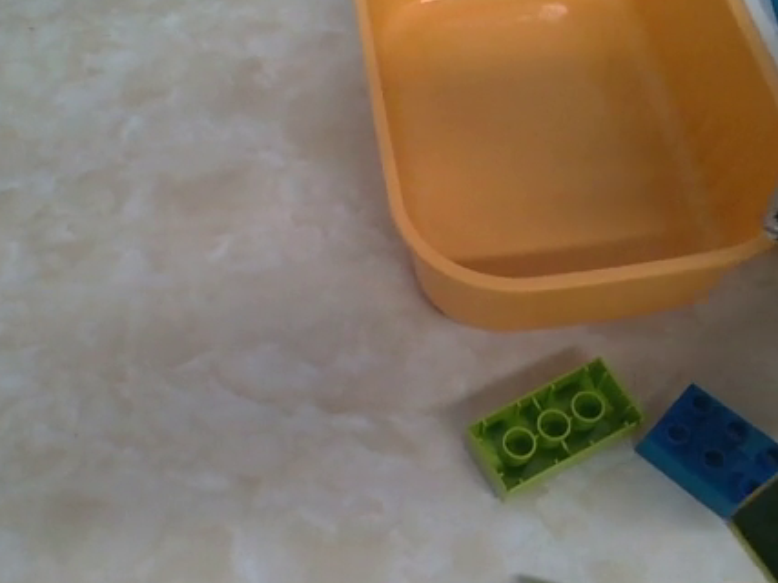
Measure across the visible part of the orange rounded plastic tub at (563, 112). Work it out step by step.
True size ≈ 16.5 cm
Edge pixels: (375, 134), (775, 70)
Size in pixels = sqrt((775 - 375)^2 + (134 - 70)^2) = 405 px
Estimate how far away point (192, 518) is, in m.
0.311
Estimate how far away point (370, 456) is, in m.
0.313
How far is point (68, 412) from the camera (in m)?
0.340
